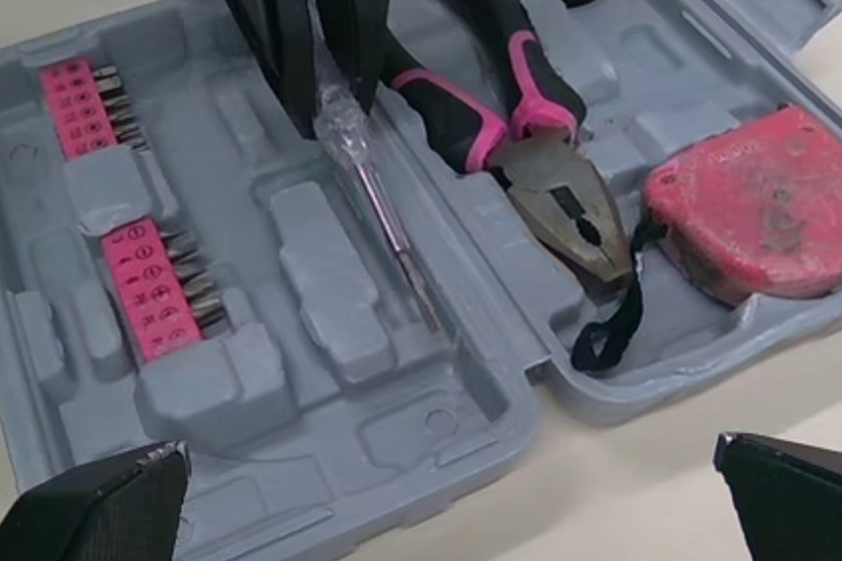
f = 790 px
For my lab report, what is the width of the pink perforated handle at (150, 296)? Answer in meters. ~0.016 m
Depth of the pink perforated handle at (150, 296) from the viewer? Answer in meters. ~0.210 m
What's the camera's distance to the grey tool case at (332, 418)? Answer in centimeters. ~20.3 cm
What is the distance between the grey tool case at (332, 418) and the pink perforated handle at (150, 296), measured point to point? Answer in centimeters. ~5.9 cm
